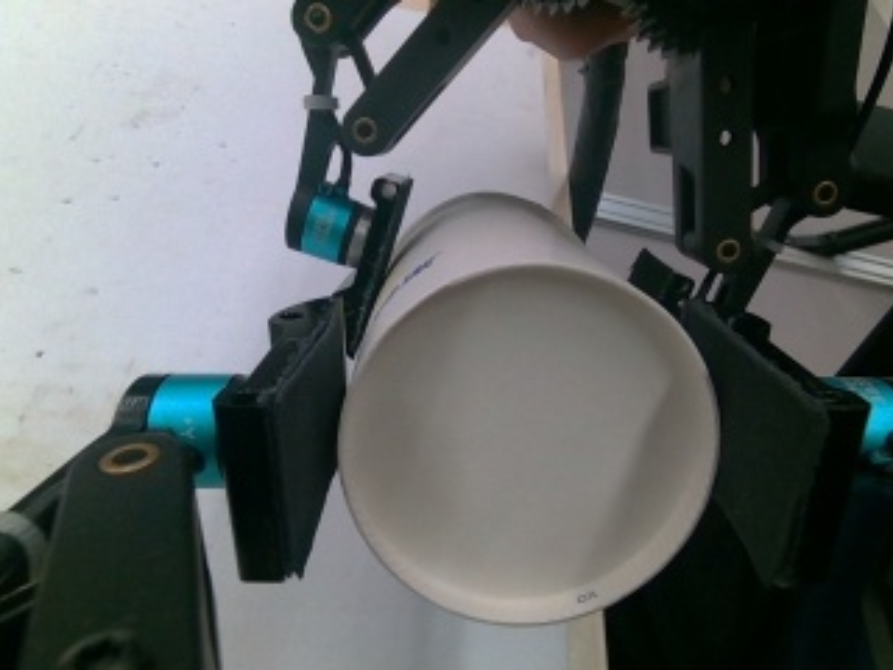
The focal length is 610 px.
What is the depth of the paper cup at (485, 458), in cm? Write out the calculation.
True span ≈ 5.2 cm
Endpoints: (391, 568), (632, 289)
Span in pixels = √((632 − 391)² + (568 − 289)²) = 369 px
Depth = focal length × true span ÷ span in pixels = 610 × 5.2 ÷ 369 = 8.6 cm
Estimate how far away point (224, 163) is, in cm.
29.7
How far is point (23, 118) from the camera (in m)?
0.295
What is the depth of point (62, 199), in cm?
27.0
